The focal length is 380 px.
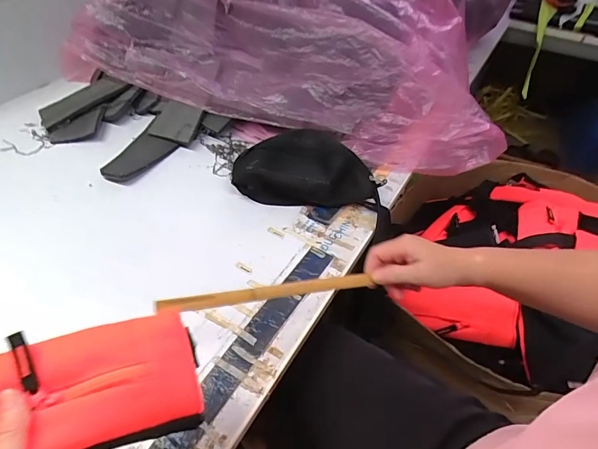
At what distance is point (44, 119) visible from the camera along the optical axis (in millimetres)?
847

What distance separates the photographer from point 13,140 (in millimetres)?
808

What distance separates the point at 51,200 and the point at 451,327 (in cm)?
75.4

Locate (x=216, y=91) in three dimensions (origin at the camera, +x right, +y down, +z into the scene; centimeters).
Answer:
(-16.6, -27.1, 77.8)

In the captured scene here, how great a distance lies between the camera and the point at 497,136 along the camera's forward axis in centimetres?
67.7

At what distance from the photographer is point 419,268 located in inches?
17.51

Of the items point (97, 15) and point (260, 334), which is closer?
point (260, 334)

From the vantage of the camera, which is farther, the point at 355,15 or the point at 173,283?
the point at 355,15

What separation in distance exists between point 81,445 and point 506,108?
2308mm

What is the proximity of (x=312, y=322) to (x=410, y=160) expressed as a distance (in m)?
0.39

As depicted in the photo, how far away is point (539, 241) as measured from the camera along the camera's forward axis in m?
0.68

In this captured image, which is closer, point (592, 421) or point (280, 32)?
point (592, 421)

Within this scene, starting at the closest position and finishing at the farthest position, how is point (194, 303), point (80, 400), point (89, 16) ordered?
point (80, 400) → point (194, 303) → point (89, 16)

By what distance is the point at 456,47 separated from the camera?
88.6 centimetres

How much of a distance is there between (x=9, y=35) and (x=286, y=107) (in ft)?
2.39

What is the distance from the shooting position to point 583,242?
2.178 feet

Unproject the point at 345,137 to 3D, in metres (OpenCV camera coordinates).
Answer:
(0.091, -0.168, 0.735)

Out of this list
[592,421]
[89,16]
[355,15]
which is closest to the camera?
[592,421]

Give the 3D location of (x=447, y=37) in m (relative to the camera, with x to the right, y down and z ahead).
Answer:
(0.338, -0.425, 0.863)

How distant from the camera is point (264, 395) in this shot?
0.44m

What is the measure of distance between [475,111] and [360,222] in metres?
0.32

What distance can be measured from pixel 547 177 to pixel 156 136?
3.305 feet

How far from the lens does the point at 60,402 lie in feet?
0.90
